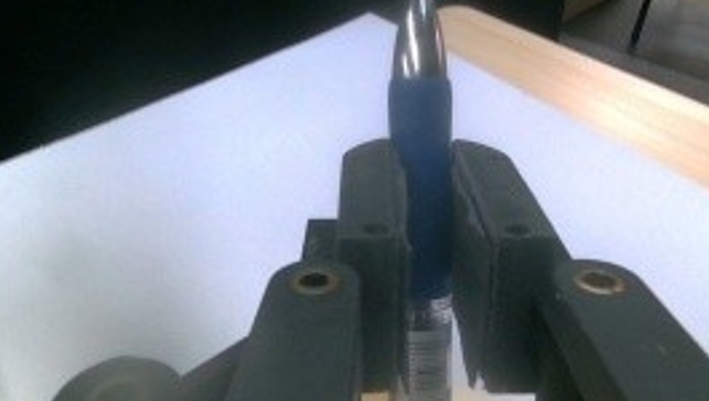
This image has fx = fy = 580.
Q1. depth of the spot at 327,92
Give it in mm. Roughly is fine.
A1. I'd say 435 mm.

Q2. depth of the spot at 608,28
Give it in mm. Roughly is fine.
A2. I'd say 1800 mm.

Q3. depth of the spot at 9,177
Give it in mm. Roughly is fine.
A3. I'd say 414 mm.

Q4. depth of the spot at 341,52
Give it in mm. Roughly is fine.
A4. I'd say 479 mm.

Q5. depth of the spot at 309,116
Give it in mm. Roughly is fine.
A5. I'd say 414 mm.

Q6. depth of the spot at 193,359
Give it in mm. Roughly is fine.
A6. I'd say 276 mm.

